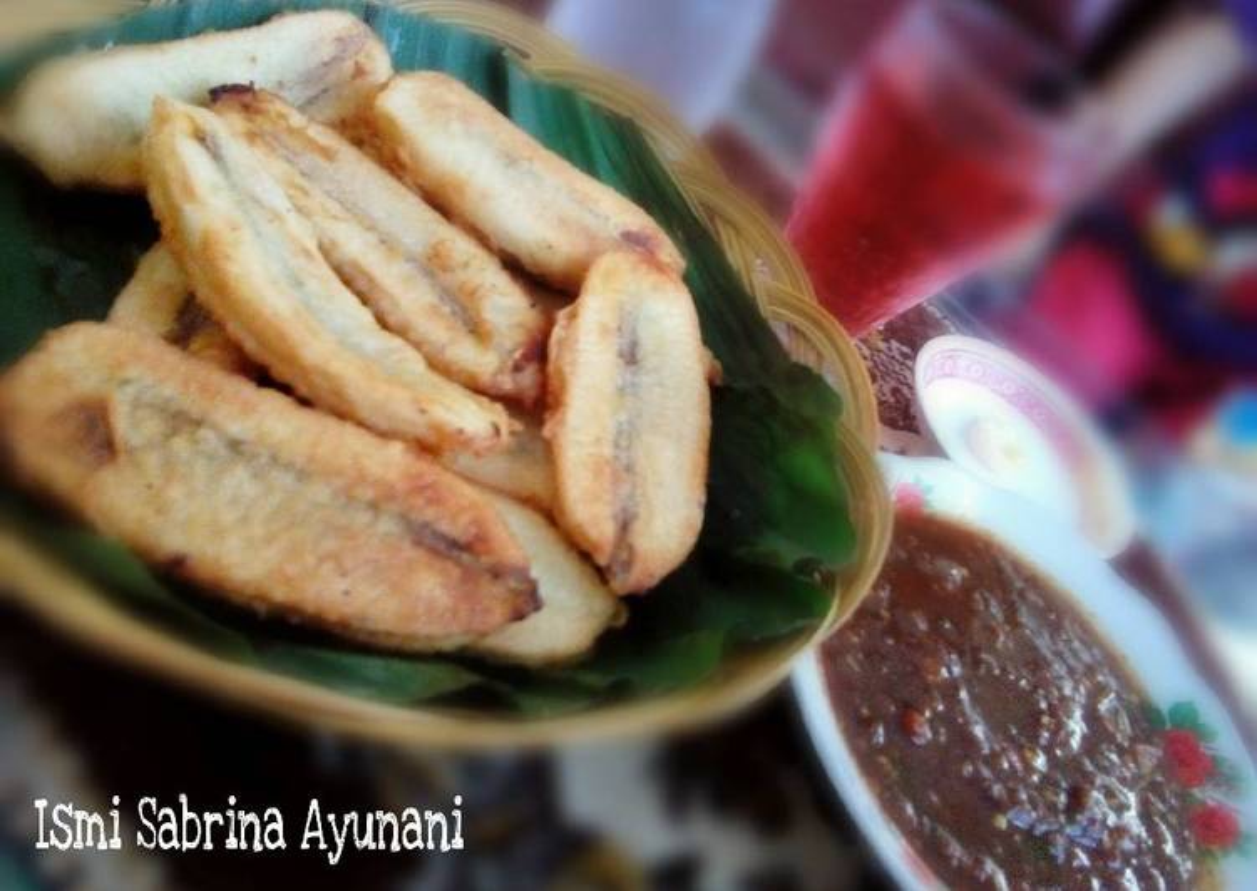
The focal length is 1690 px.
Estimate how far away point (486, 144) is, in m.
0.486
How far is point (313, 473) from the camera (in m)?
0.402
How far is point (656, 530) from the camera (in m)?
0.436
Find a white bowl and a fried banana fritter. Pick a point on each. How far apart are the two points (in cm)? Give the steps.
White bowl: at (1023, 436), depth ≈ 55.1 cm
Fried banana fritter: at (295, 290), depth ≈ 42.8 cm
Difference in the image plane ≈ 21.6 cm
Depth difference = 55.1 - 42.8 = 12.3 cm
Distance = √(difference in the image plane² + depth difference²) = √(21.6² + 12.3²) = 24.9 cm
